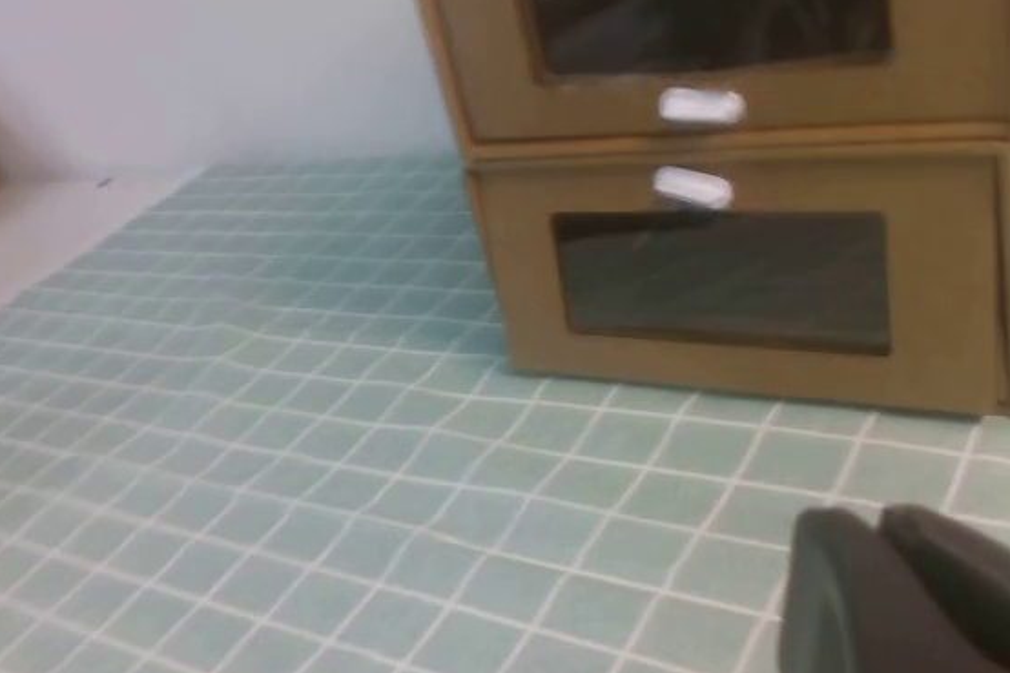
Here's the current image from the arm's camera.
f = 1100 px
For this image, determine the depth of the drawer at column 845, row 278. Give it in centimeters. About 52.6 cm.
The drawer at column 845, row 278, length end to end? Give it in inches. 10.5 in end to end.
